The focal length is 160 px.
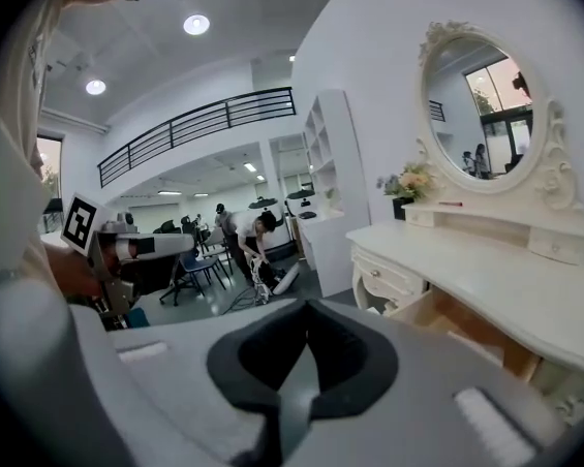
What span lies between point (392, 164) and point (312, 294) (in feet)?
4.932

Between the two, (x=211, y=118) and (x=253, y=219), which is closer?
(x=253, y=219)

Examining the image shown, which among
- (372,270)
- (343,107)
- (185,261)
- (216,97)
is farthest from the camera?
(216,97)

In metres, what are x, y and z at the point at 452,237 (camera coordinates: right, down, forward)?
(0.607, 0.029, 0.426)

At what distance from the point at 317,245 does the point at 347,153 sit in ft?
2.930

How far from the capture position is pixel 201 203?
4557 millimetres

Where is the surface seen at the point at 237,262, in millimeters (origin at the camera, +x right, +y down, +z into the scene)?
(-803, 436, 2252)

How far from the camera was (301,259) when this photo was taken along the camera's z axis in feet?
9.073

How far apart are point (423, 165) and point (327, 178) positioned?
1368mm

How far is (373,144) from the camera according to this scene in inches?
38.27

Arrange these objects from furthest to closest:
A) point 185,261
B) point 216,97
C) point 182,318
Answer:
point 216,97
point 185,261
point 182,318

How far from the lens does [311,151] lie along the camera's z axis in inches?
72.67

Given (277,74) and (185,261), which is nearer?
(185,261)

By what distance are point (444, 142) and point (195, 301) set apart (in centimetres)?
306.7

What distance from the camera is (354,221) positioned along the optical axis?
1394 mm

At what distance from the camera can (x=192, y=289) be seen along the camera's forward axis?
2.504 m

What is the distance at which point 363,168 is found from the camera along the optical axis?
1238 mm

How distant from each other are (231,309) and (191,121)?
395.4 cm

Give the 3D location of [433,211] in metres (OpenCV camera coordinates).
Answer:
(0.617, -0.086, 0.524)

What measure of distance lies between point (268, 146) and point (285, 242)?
2.086 metres

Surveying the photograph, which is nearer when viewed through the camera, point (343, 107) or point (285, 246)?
point (343, 107)

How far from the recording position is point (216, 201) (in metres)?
4.617

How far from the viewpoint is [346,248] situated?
1463mm
